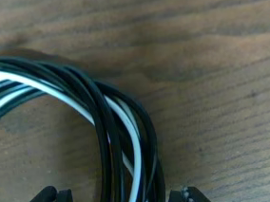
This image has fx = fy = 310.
Query: What depth would a depth sensor at the camera report for pixel x=22, y=115? No need to be exact.
Result: about 161 mm
Query: Pixel x=14, y=51: less than 120 mm from camera?
Result: no
Query: Kindly provide the distance between pixel x=14, y=51 and pixel x=22, y=115. No need to be exact.
Result: about 36 mm
Query: Determine whether pixel x=240, y=148 is located at a distance greater than 400 mm from the camera.
Result: no
Query: More than 400 mm between the camera and pixel x=199, y=13?
Result: no
